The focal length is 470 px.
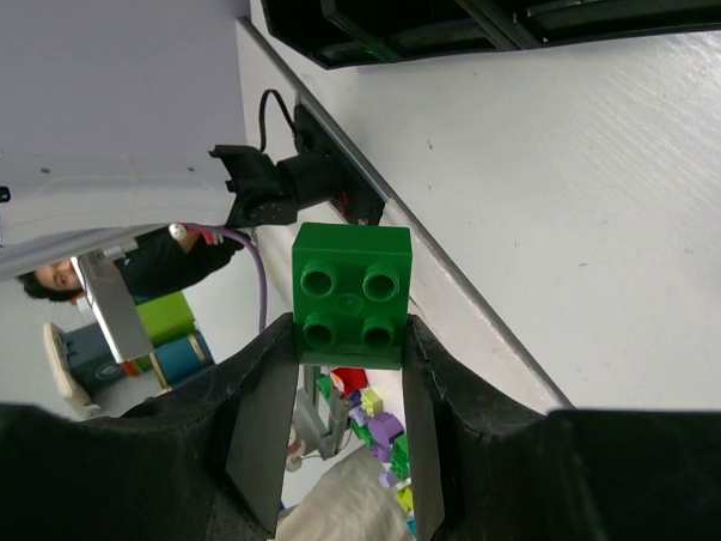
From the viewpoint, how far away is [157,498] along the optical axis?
2.25 inches

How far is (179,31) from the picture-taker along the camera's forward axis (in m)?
0.641

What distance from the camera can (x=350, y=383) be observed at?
0.813 m

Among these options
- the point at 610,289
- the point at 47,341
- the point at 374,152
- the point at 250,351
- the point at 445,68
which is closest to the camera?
the point at 250,351

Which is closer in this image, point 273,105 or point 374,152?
point 374,152

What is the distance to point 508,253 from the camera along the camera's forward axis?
36.1 cm

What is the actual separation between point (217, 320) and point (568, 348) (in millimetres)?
2509

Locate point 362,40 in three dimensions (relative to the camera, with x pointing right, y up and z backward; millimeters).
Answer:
(2, 163, -328)

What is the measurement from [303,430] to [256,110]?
75.4 cm

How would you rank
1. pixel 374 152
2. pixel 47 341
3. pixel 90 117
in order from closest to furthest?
pixel 374 152 < pixel 90 117 < pixel 47 341

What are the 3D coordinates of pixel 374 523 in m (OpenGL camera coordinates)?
(0.035, -0.616, -1.141)

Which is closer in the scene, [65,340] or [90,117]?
[90,117]

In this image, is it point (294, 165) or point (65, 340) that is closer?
point (294, 165)

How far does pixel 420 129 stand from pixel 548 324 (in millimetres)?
191

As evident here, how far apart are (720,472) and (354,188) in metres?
0.509

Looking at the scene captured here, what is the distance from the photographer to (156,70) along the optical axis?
2.178 ft

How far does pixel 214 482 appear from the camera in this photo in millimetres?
69

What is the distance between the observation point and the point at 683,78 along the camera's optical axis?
20.9 centimetres

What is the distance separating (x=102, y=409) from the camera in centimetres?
267.2

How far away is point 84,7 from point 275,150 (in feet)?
0.966

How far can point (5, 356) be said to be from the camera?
2.673m

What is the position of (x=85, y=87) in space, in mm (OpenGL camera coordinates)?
(-373, 247, -632)

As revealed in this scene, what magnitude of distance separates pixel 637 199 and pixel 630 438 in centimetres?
26.1
